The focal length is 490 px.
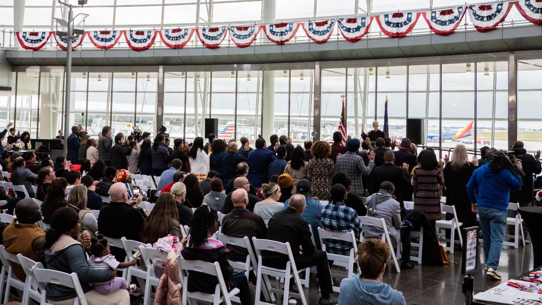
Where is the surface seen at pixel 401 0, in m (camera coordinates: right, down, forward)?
(4.97, -5.83, 19.08)

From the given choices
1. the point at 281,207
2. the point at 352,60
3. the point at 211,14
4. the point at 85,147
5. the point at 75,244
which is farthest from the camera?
the point at 211,14

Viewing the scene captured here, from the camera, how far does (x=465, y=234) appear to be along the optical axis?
395 centimetres

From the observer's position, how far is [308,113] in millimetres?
19283

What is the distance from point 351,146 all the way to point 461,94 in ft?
39.8

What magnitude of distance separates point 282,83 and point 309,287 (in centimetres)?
1411

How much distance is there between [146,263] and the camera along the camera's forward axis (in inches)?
182

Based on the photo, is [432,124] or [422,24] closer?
[422,24]

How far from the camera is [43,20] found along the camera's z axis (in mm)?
23067

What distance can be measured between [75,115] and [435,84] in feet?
50.7

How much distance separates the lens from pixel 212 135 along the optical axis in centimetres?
1204

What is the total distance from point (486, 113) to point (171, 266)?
17053mm

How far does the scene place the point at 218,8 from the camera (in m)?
21.9

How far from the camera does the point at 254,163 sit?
863 centimetres

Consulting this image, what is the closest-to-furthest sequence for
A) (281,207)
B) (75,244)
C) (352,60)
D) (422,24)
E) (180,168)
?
(75,244) < (281,207) < (180,168) < (422,24) < (352,60)

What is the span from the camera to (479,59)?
1532cm

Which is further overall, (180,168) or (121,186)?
(180,168)

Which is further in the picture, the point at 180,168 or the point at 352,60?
the point at 352,60

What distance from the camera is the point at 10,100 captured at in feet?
72.5

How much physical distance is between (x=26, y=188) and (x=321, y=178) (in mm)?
4670

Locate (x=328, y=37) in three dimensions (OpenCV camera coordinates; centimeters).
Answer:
(183, -369, 1582)

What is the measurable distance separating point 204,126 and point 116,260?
16.8 metres

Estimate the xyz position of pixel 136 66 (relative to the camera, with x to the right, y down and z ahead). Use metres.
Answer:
(-5.69, -3.62, 20.50)
